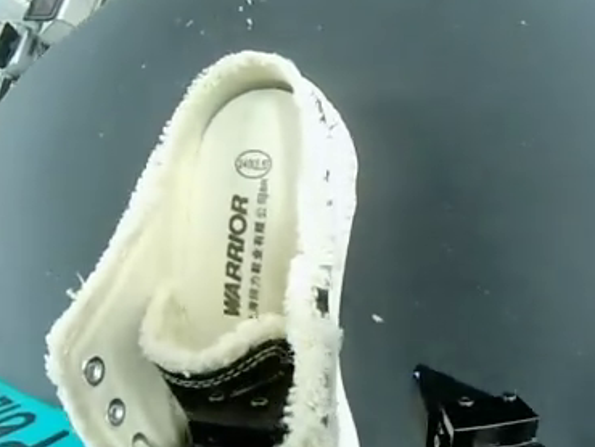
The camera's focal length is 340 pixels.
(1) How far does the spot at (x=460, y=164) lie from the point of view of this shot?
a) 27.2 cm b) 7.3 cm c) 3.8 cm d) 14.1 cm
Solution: d
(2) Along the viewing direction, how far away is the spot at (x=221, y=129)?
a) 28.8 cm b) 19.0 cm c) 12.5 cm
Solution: c
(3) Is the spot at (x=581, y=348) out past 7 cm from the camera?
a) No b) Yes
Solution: b
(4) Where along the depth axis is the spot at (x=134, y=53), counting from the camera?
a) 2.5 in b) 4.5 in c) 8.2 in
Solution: c
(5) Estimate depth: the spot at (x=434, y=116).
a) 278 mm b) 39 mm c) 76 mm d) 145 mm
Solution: d
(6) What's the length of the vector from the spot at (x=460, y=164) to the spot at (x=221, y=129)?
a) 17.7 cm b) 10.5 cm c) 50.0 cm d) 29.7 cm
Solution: b
